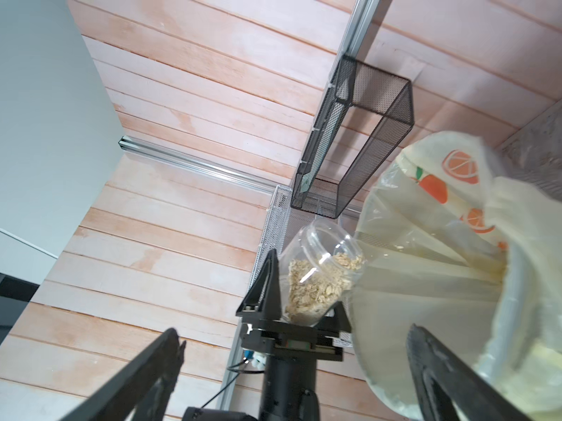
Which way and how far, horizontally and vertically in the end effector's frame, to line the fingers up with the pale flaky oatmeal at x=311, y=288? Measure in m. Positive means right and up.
[0.012, -0.081]
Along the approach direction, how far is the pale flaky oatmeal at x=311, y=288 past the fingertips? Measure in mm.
111
